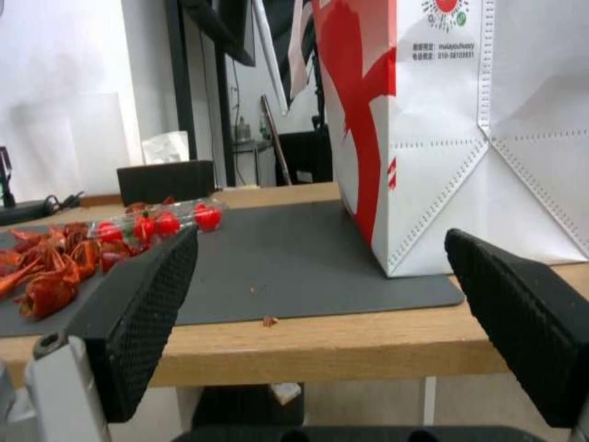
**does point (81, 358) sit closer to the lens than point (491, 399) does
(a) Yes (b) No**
(a)

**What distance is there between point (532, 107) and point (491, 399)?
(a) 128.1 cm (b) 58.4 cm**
(a)

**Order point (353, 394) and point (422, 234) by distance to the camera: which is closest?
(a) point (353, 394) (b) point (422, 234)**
(b)

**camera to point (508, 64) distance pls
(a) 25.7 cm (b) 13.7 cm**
(a)

